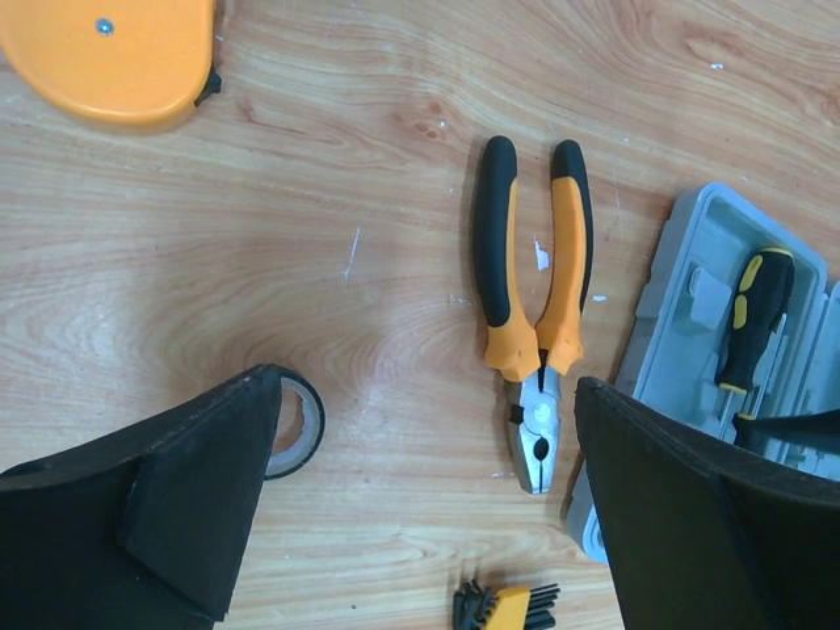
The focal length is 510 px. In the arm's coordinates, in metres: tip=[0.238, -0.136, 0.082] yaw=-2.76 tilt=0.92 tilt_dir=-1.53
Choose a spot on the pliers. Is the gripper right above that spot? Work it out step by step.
Pliers: at (532, 355)
Where the gripper would land: (357, 358)
Gap right in the image ≈ 0.074 m
Gap up in the image ≈ 0.003 m
Image right, in the arm's axes = (cos(yaw), sin(yaw)) = (cos(-2.76), sin(-2.76)) = (-0.928, -0.372)
Image up, in the arm's axes = (-sin(yaw), cos(yaw)) = (0.372, -0.928)
Move = gap right * image right + gap up * image up = 0.074 * (-0.928, -0.372) + 0.003 * (0.372, -0.928) = (-0.068, -0.030) m
Goal = tip + move = (0.238, -0.136) + (-0.068, -0.030) = (0.170, -0.166) m
Length of the move = sqrt((-0.068)^2 + (-0.030)^2) = 0.074 m
Lined up (within 0.02 m)? 0.074 >= 0.02, so no
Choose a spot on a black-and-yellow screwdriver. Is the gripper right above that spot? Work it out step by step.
Black-and-yellow screwdriver: at (763, 295)
Where the gripper would land: (357, 358)
Gap right in the image ≈ 0.222 m
Gap up in the image ≈ 0.033 m
Image right, in the arm's axes = (cos(yaw), sin(yaw)) = (cos(-2.76), sin(-2.76)) = (-0.928, -0.372)
Image up, in the arm's axes = (-sin(yaw), cos(yaw)) = (0.372, -0.928)
Move = gap right * image right + gap up * image up = 0.222 * (-0.928, -0.372) + 0.033 * (0.372, -0.928) = (-0.194, -0.113) m
Goal = tip + move = (0.238, -0.136) + (-0.194, -0.113) = (0.044, -0.249) m
Length of the move = sqrt((-0.194)^2 + (-0.113)^2) = 0.225 m
Lined up (within 0.02 m)? 0.225 >= 0.02, so no
